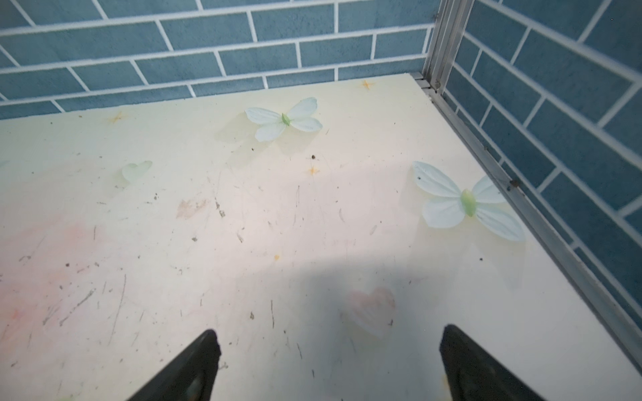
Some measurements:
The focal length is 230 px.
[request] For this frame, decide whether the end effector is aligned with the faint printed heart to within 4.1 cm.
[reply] no
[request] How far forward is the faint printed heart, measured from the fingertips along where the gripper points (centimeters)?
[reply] 5.4 cm
